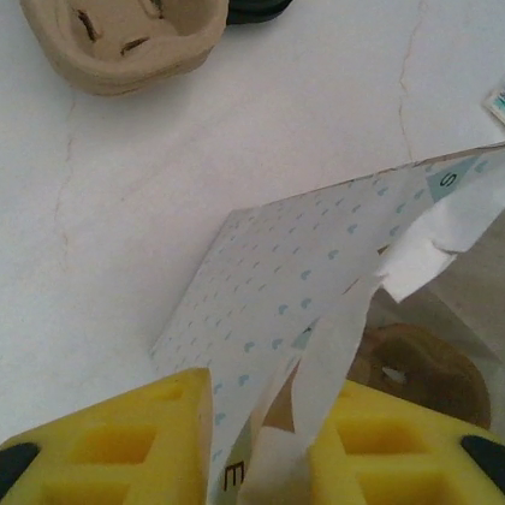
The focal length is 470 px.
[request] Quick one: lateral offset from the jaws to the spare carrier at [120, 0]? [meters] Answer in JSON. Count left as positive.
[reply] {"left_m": 0.080}
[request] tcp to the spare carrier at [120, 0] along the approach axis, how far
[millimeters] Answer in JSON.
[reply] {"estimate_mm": 257}
